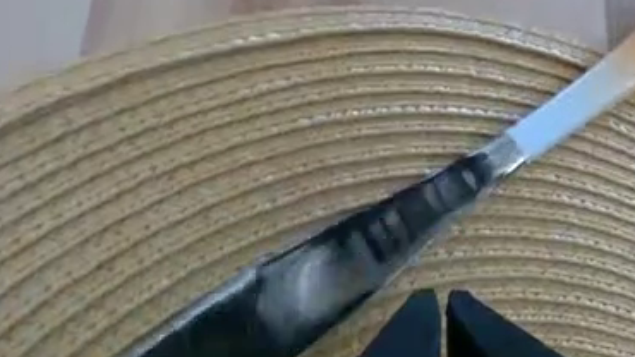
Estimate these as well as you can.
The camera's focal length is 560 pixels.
Looking at this photo, would you say point (x=335, y=59) is nearer to the camera than point (x=35, y=254)?
=> no
At what distance from the camera does point (x=83, y=57) appear? Round it.
=> 0.13 m
how far away is point (x=196, y=30) from point (x=349, y=189)
Round it.
=> 0.05 m
What depth does the camera see point (x=256, y=12) at? Round it.
=> 0.14 m
Tell me the distance from the viewpoint to point (x=399, y=277). Round it.
=> 0.12 m
What depth does the camera see point (x=196, y=30) at? Round it.
=> 0.13 m
